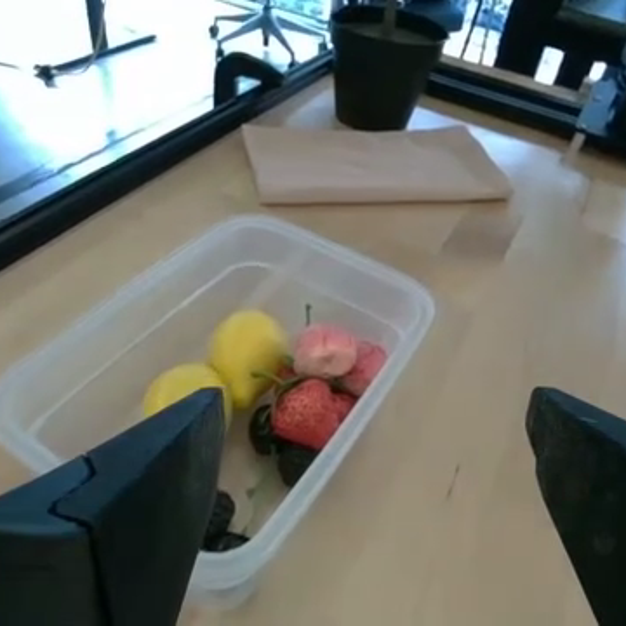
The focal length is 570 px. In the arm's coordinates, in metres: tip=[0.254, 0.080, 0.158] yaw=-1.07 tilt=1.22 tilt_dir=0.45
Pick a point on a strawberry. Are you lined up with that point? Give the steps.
Strawberry: pixel (308, 414)
Spot straight below the gripper: below the image
Gap right in the image ≈ 0.004 m
Gap up in the image ≈ 0.101 m
Image right, in the arm's axes = (cos(yaw), sin(yaw)) = (cos(-1.07), sin(-1.07)) = (0.480, -0.877)
Image up, in the arm's axes = (-sin(yaw), cos(yaw)) = (0.877, 0.480)
Move = gap right × image right + gap up × image up = 0.004 × (0.480, -0.877) + 0.101 × (0.877, 0.480) = (0.090, 0.045) m
Target = tip + move = (0.254, 0.080) + (0.090, 0.045) = (0.344, 0.125) m
Distance to move = √(0.090² + 0.045²) = 0.101 m
Lined up (within 0.02 m)? 0.101 ≥ 0.02, so no
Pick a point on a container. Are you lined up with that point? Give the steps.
Container: pixel (263, 266)
Spot straight below the gripper: below the image
Gap right in the image ≈ -0.026 m
Gap up in the image ≈ 0.182 m
Image right, in the arm's axes = (cos(yaw), sin(yaw)) = (cos(-1.07), sin(-1.07)) = (0.480, -0.877)
Image up, in the arm's axes = (-sin(yaw), cos(yaw)) = (0.877, 0.480)
Move = gap right × image right + gap up × image up = -0.026 × (0.480, -0.877) + 0.182 × (0.877, 0.480) = (0.147, 0.110) m
Target = tip + move = (0.254, 0.080) + (0.147, 0.110) = (0.401, 0.190) m
Distance to move = √(0.147² + 0.110²) = 0.184 m
Lined up (within 0.02 m)? 0.184 ≥ 0.02, so no
